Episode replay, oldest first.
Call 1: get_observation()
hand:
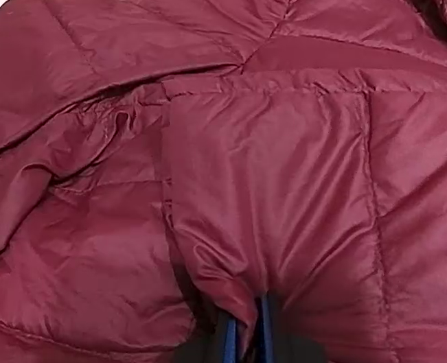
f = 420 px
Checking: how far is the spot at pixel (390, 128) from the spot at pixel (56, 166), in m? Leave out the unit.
0.127

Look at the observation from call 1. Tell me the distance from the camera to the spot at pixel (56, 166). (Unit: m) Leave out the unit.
0.153

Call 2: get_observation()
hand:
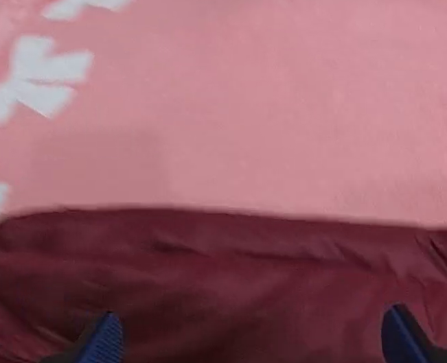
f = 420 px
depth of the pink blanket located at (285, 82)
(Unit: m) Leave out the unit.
0.319

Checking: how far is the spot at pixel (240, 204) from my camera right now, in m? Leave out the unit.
0.248

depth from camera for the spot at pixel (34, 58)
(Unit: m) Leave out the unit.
0.345

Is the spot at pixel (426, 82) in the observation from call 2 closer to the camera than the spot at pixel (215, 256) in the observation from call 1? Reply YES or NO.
NO

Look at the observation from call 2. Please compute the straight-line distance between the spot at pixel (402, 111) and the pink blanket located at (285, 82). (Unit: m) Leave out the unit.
0.093

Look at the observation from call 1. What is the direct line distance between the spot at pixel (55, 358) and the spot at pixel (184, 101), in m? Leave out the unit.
0.105

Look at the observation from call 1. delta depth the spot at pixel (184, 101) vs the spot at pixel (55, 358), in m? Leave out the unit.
0.063

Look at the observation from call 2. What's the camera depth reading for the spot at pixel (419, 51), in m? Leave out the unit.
0.332

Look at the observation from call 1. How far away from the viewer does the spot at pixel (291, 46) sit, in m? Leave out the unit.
0.191

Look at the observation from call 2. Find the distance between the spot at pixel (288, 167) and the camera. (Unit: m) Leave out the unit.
0.268

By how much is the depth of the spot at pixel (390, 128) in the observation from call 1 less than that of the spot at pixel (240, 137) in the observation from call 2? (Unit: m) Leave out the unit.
0.137

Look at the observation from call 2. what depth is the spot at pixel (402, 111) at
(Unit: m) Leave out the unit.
0.298

